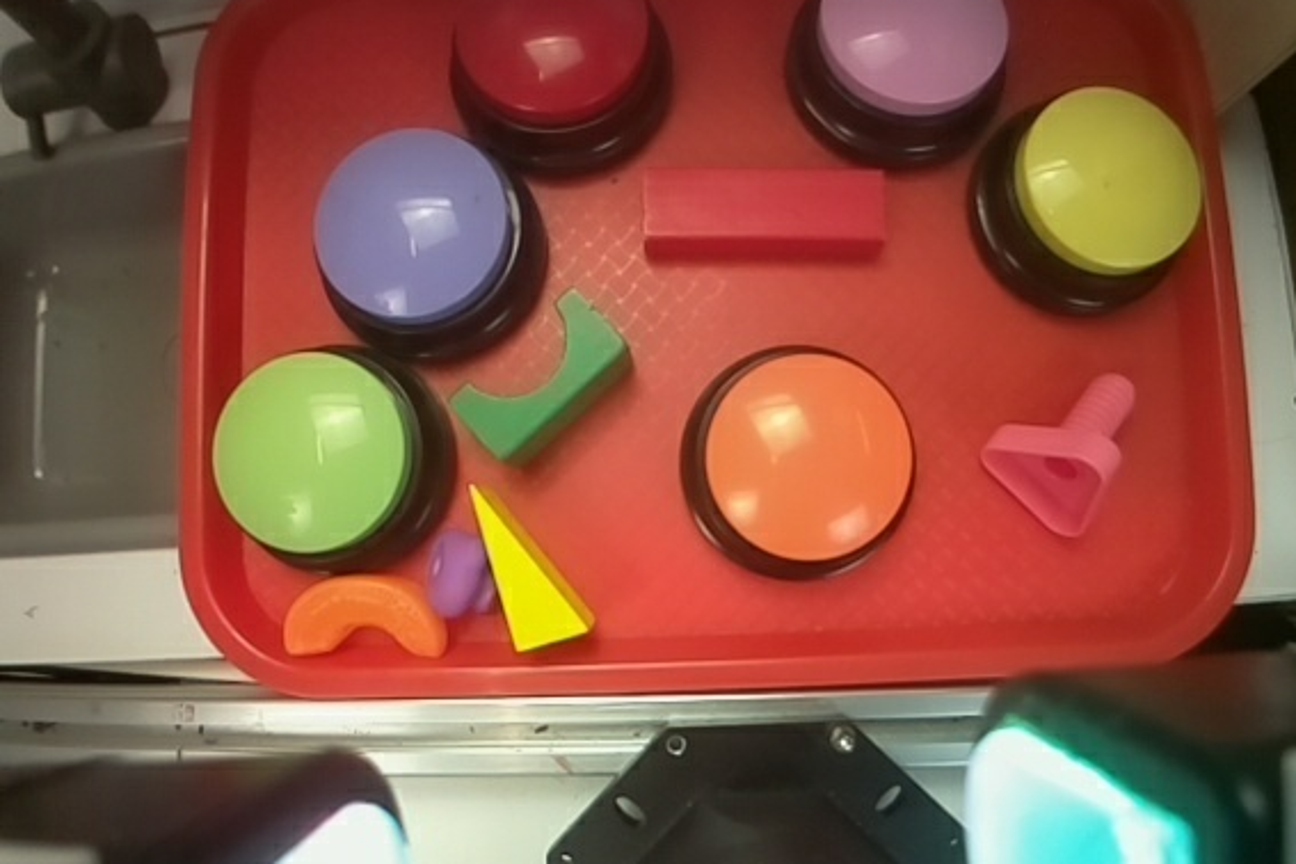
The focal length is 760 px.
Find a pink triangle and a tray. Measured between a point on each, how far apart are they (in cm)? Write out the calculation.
Pink triangle: pixel (1052, 467), depth ≈ 27.5 cm
Tray: pixel (1189, 424), depth ≈ 29.4 cm
Difference in the image plane ≈ 7.0 cm
Depth difference = 29.4 - 27.5 = 1.9 cm
Straight-line distance = √(difference in the image plane² + depth difference²) = √(7.0² + 1.9²) = 7.3 cm
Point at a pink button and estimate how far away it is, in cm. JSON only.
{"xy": [913, 35], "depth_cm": 27.0}
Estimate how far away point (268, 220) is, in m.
0.302
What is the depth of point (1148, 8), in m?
0.288
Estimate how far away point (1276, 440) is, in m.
0.300
